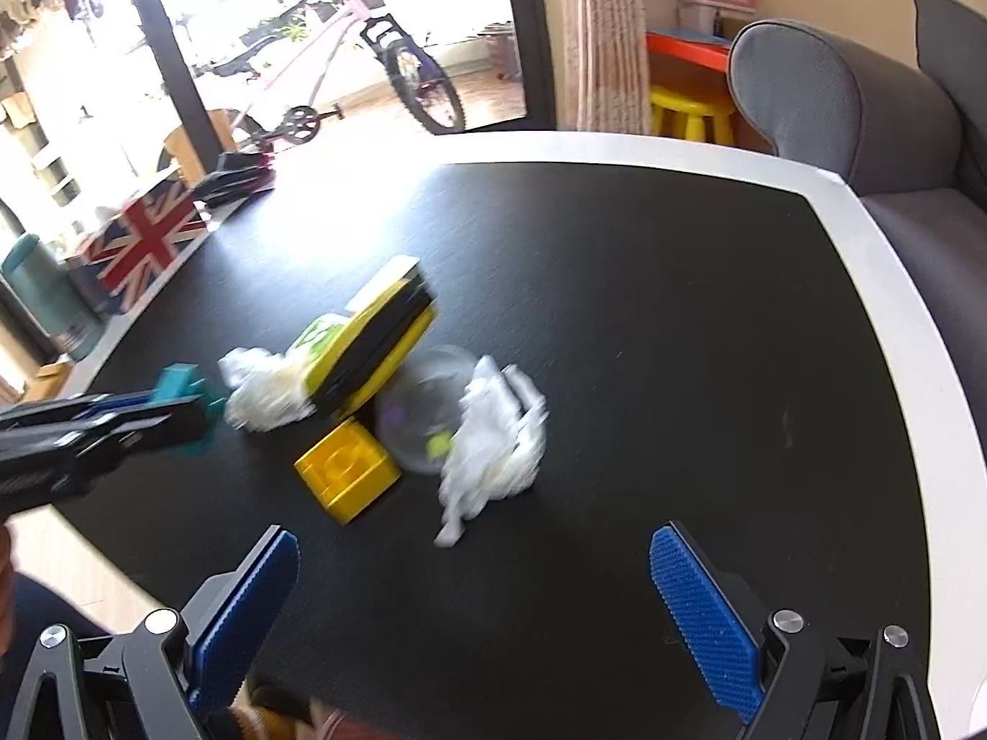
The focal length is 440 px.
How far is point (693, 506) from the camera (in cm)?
16.9
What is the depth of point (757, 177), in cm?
32.2
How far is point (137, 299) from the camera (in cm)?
39.1
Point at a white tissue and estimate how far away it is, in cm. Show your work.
Location: (498, 446)
Edges: (450, 447), (537, 470)
Apparent size = √((537 - 450)² + (470 - 447)²) = 90 px
Real size ≈ 3.5 cm
Distance from the camera = focal length × real size / apparent size = 440 × 3.5 / 90 = 17.1 cm
